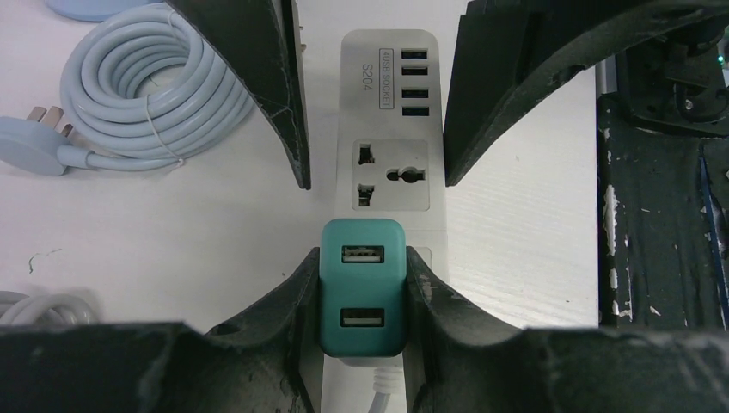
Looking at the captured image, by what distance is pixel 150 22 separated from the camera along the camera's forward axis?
0.734 feet

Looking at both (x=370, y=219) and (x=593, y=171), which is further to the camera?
(x=593, y=171)

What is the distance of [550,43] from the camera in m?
0.095

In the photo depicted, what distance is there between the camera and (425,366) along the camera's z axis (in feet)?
0.107

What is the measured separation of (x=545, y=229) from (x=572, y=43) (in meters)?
0.152

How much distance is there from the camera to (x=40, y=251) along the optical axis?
20.3cm

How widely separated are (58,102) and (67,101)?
0.174 ft

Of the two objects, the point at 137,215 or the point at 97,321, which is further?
the point at 137,215

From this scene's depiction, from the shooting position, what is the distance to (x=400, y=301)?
0.090 m

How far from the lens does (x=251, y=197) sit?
0.221m

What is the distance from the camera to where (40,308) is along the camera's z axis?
0.535ft

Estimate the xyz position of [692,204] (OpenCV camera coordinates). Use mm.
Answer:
(201, -2, 229)

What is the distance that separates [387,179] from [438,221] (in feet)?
0.095

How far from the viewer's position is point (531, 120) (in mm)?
254

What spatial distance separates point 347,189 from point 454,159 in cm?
4.8

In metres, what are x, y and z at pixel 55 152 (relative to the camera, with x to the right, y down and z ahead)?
(-0.176, -0.031, 0.205)

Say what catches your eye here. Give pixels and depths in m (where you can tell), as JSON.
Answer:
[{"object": "black base rail", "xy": [653, 215], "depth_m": 0.226}, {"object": "coiled light-blue cable", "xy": [142, 86]}, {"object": "teal plug", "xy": [361, 288], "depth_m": 0.099}, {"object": "white socket strip", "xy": [391, 95], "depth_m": 0.175}]
